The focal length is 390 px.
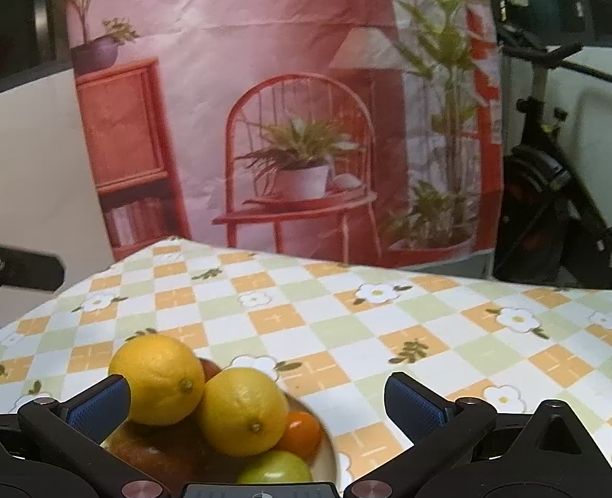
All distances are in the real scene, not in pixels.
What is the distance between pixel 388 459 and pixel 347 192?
2.916ft

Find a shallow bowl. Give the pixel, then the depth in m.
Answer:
[330, 450], 0.233 m

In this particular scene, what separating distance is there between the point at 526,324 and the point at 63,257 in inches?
51.79

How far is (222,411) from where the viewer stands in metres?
0.201

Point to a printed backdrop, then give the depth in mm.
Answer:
(302,102), 963 mm

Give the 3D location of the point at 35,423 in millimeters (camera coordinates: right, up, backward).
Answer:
(-58, -37, -64)

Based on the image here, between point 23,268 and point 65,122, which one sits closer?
point 23,268

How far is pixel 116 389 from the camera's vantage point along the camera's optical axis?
10.9 cm

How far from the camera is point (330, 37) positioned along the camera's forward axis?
92.6cm

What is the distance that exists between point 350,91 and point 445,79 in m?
0.333

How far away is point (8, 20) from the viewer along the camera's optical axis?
3.145 ft

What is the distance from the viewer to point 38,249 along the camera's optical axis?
3.640ft

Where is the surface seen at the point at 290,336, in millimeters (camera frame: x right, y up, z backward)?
(-16, -93, -410)

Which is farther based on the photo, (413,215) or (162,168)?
(413,215)

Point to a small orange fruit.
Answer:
[302,434]

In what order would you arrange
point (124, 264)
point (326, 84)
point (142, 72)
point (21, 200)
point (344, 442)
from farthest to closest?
point (21, 200) > point (326, 84) > point (142, 72) > point (124, 264) > point (344, 442)

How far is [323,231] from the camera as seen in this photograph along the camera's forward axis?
3.593 feet

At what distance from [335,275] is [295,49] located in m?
0.660

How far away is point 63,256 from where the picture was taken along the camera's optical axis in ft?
3.756

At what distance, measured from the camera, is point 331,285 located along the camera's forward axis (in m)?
0.520
